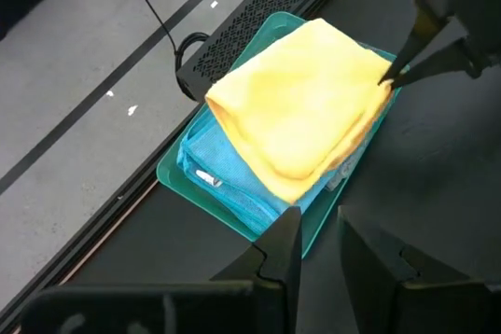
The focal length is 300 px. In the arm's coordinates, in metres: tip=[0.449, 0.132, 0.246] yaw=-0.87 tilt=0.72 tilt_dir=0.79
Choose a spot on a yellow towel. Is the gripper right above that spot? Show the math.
Yellow towel: at (295, 109)
Spot straight below the gripper: (319, 265)
Gap right in the picture: about -0.021 m
Gap up in the picture: about 0.153 m
Picture right, in the arm's axes = (cos(yaw), sin(yaw)) = (cos(-0.87), sin(-0.87)) = (0.645, -0.764)
Picture up, in the arm's axes = (-sin(yaw), cos(yaw)) = (0.764, 0.645)
Move = gap right * picture right + gap up * picture up = -0.021 * (0.645, -0.764) + 0.153 * (0.764, 0.645) = (0.103, 0.115) m
Target = tip + move = (0.449, 0.132) + (0.103, 0.115) = (0.552, 0.247) m
Length of the move = sqrt(0.103^2 + 0.115^2) = 0.154 m
Lined up (within 0.02 m)? 0.154 >= 0.02, so no
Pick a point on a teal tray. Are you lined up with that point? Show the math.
Teal tray: at (170, 172)
Spot straight below the gripper: (319, 265)
Gap right in the picture: about -0.161 m
Gap up in the picture: about 0.095 m
Picture right, in the arm's axes = (cos(yaw), sin(yaw)) = (cos(-0.87), sin(-0.87)) = (0.645, -0.764)
Picture up, in the arm's axes = (-sin(yaw), cos(yaw)) = (0.764, 0.645)
Move = gap right * picture right + gap up * picture up = -0.161 * (0.645, -0.764) + 0.095 * (0.764, 0.645) = (-0.031, 0.184) m
Target = tip + move = (0.449, 0.132) + (-0.031, 0.184) = (0.418, 0.316) m
Length of the move = sqrt((-0.031)^2 + 0.184^2) = 0.187 m
Lined up (within 0.02 m)? 0.187 >= 0.02, so no
